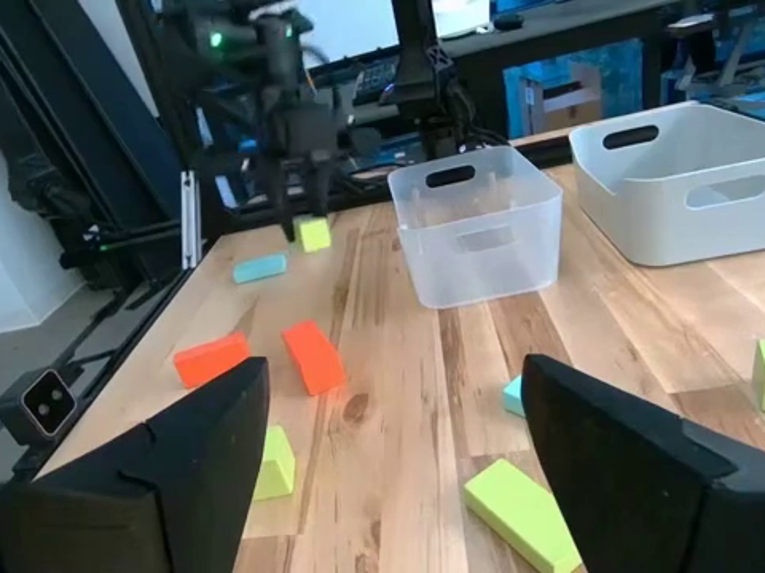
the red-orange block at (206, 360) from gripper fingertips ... 36 cm
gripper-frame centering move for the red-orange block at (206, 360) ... left 14 cm and down 16 cm
